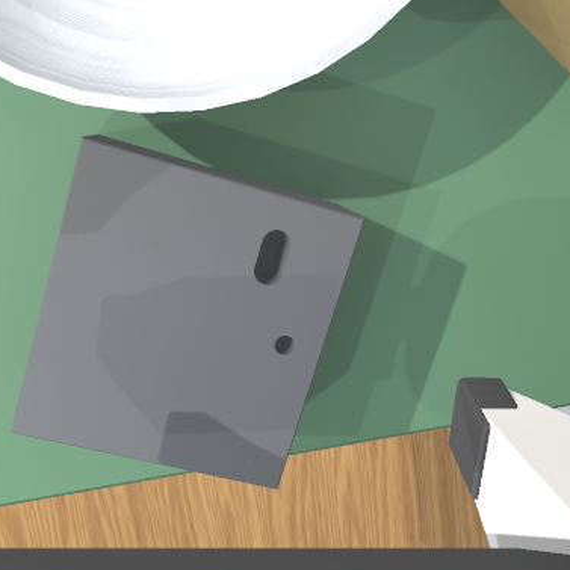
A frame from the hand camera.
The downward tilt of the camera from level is 74 degrees.
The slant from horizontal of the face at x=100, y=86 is 64 degrees.
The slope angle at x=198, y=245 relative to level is 0 degrees.
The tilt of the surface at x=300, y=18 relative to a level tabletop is 54 degrees.
